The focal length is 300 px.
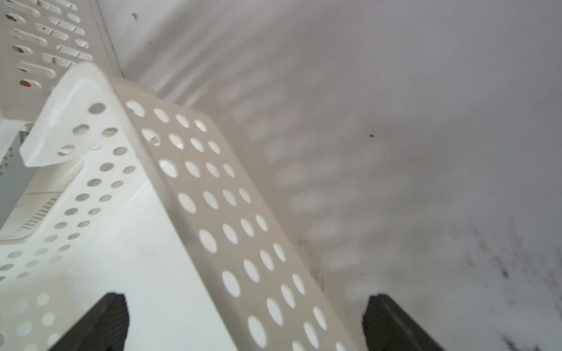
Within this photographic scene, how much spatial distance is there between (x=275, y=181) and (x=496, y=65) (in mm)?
107

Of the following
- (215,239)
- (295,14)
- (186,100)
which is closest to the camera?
(215,239)

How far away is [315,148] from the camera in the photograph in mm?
160

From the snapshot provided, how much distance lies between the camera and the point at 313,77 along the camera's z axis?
0.521 feet

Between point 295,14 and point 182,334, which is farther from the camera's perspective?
point 182,334

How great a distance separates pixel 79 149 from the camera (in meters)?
0.143

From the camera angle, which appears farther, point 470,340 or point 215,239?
point 470,340

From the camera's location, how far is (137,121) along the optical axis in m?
0.106

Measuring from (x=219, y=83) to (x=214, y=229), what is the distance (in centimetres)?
10.2

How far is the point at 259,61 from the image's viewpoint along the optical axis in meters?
0.170

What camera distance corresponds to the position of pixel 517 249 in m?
0.133

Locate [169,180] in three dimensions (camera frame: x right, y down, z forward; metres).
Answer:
(-0.039, 0.001, 0.102)

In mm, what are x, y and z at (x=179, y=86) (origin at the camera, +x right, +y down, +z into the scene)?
(-70, -57, 192)

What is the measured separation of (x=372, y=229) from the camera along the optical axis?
0.150 m

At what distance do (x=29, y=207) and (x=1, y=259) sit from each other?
0.151 ft

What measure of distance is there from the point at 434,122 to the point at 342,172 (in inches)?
1.74

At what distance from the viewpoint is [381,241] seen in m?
0.149
